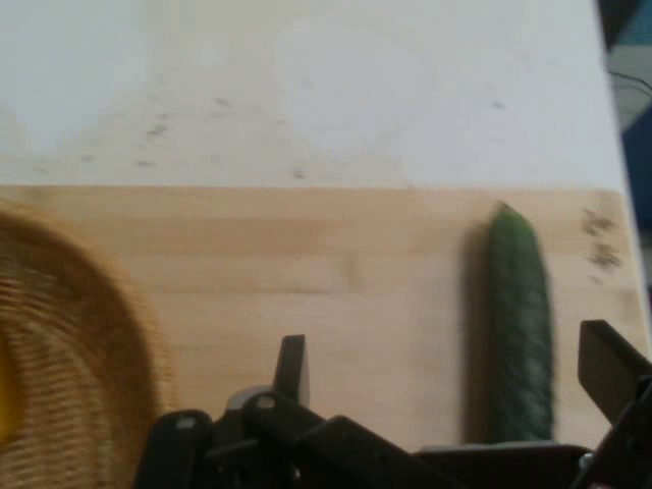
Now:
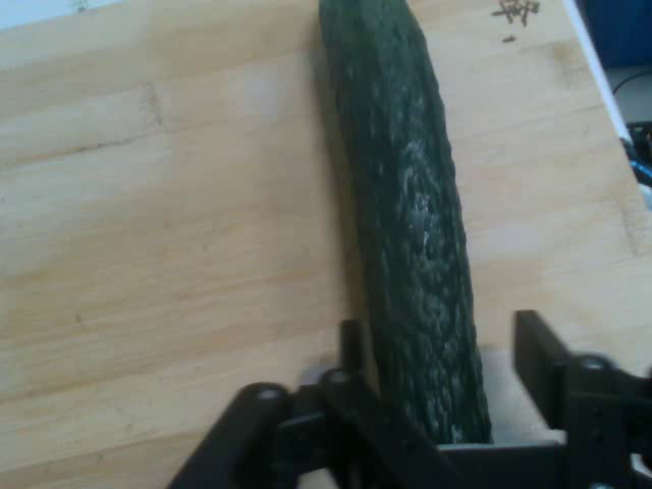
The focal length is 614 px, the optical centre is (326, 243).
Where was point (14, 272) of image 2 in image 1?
[244, 372]
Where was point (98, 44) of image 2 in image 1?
[315, 216]
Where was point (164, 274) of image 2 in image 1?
[345, 396]
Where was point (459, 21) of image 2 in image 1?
[563, 258]
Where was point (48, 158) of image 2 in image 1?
[274, 293]
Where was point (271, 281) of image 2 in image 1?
[417, 417]
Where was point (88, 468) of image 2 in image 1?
out of view
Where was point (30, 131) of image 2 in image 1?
[263, 270]
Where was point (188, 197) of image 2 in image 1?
[367, 342]
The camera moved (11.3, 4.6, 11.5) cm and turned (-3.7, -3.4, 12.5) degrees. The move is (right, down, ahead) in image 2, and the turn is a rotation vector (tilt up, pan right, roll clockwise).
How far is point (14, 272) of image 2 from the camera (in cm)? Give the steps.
In image 1: (244, 372)
Lens distortion: small
Corrected for the turn = (244, 372) rotated by (3.7, 3.4, -12.5) degrees = (306, 341)
Shift in x = 306 - 14 = 292 px
Pixels from centre = 306 - 326 = -20 px
Depth = (focal length × move right - pixels from centre × move ahead) / shift = (614 × 11.3 - (-20) × 11.5) / 292 = (6938.2 - (-230)) / 292 = 7168.2 / 292 = 24.5 cm
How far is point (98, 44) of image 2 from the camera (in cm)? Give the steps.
In image 1: (315, 216)
Lens distortion: small
Corrected for the turn = (315, 216) rotated by (3.7, 3.4, -12.5) degrees = (341, 175)
Shift in x = 341 - 98 = 243 px
Pixels from centre = 341 - 326 = 15 px
Depth = (focal length × move right - pixels from centre × move ahead) / shift = (614 × 11.3 - 15 × 11.5) / 243 = (6938.2 - 172.5) / 243 = 6765.7 / 243 = 27.8 cm
